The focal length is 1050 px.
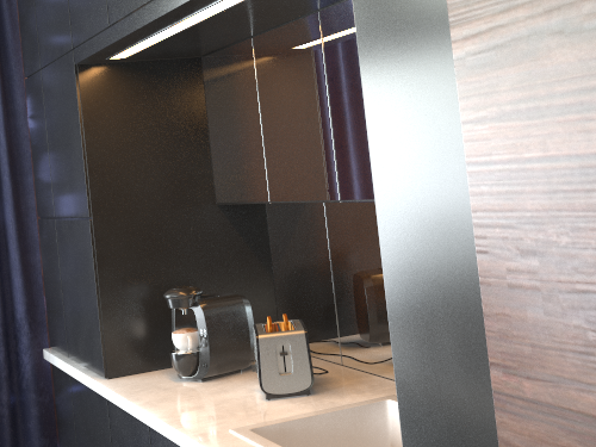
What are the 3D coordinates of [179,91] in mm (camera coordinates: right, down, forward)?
(-435, -484, 3818)

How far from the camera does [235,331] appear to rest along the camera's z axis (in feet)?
11.7

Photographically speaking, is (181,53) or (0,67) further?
(0,67)

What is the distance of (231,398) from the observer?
3231mm

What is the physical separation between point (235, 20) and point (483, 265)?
184cm

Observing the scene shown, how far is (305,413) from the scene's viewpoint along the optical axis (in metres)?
2.96

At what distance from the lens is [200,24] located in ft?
9.78

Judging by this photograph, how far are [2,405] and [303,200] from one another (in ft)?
6.67

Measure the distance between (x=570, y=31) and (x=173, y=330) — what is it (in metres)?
2.69

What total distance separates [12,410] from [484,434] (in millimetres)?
3370

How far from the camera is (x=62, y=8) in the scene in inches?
147

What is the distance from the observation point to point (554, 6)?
3.68ft

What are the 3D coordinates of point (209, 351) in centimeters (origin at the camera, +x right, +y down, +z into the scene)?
(-29, 41, 349)

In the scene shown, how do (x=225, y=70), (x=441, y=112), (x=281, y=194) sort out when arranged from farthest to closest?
(x=225, y=70), (x=281, y=194), (x=441, y=112)

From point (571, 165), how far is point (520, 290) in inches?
7.2

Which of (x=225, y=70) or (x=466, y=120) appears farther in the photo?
(x=225, y=70)

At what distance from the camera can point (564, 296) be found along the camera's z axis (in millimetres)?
1179

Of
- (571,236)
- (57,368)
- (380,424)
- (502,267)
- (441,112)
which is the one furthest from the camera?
(57,368)

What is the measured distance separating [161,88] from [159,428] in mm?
1293

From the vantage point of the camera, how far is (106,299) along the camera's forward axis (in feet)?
12.2

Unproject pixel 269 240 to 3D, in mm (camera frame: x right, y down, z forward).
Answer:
(-106, 60, 3973)

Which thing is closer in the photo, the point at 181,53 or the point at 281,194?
the point at 281,194

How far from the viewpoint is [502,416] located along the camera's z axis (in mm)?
1319
